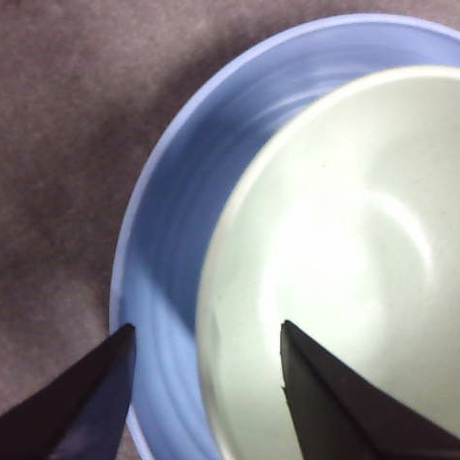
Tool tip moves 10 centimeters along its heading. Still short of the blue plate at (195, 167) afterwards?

No

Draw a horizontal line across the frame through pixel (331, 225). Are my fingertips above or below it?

Below

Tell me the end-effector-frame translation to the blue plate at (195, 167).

Left: 0.6 centimeters, up: 3.9 centimeters and forward: 4.1 centimeters

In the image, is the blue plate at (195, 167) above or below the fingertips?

Above

